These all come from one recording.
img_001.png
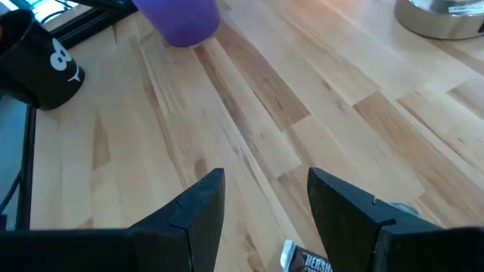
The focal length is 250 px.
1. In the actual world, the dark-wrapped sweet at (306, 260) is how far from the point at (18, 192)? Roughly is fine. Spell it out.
forty-three centimetres
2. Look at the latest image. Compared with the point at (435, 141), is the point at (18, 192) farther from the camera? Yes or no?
yes
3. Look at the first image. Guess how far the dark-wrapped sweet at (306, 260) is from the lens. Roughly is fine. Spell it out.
twenty-two centimetres
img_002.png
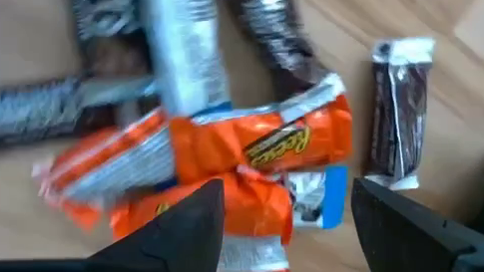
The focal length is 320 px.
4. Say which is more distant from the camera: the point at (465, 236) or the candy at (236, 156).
the candy at (236, 156)
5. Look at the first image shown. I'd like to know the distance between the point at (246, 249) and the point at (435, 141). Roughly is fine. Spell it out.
twenty-two centimetres
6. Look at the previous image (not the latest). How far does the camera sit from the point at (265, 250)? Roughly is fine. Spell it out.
twenty-five centimetres
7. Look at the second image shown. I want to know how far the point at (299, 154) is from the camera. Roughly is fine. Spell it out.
fifteen centimetres
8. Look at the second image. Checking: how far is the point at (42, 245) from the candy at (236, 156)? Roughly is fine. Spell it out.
eleven centimetres
